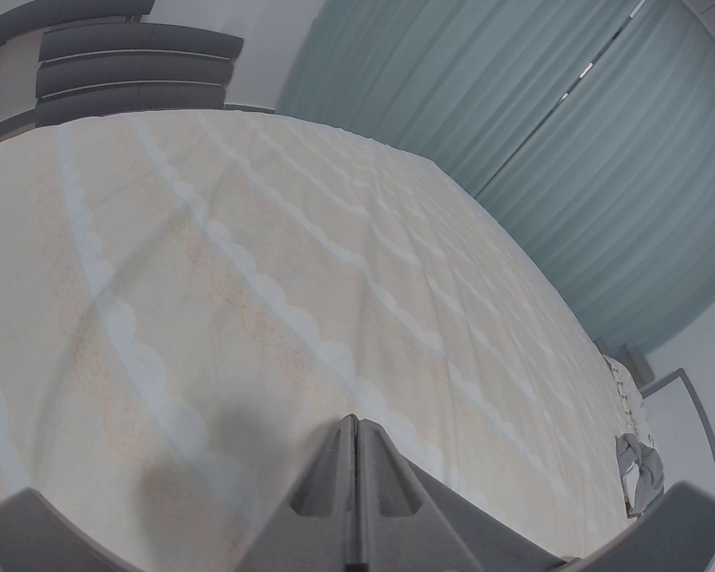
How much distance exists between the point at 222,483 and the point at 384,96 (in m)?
1.813

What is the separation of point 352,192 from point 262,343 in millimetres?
239

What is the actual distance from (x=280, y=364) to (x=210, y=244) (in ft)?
0.289

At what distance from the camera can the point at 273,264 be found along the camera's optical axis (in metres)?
0.150

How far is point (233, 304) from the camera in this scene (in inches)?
4.57

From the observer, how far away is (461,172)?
1274 millimetres

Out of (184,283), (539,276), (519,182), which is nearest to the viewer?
(184,283)

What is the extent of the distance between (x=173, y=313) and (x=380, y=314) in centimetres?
12.9

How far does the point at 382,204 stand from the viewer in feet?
1.034

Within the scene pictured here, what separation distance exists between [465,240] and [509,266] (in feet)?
0.606

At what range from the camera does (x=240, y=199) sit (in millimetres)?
176

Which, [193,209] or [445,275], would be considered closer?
[193,209]

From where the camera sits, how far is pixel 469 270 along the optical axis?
1.081 ft

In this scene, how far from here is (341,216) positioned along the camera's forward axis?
0.780 feet

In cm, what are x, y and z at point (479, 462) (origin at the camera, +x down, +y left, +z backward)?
(12.4, -8.8, -12.9)

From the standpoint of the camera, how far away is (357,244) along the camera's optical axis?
216mm

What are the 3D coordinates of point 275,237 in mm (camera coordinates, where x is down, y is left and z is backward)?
(-37, 61, -168)

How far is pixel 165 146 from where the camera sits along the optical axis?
0.545 ft

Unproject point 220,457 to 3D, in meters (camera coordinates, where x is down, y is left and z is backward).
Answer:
(0.066, 0.054, -0.070)

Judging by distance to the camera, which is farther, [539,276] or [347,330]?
[539,276]

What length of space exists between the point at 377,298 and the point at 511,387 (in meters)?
0.175

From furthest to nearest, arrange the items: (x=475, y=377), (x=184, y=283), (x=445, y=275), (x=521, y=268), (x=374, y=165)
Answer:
(x=521, y=268), (x=374, y=165), (x=445, y=275), (x=475, y=377), (x=184, y=283)

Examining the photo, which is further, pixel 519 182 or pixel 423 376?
pixel 519 182
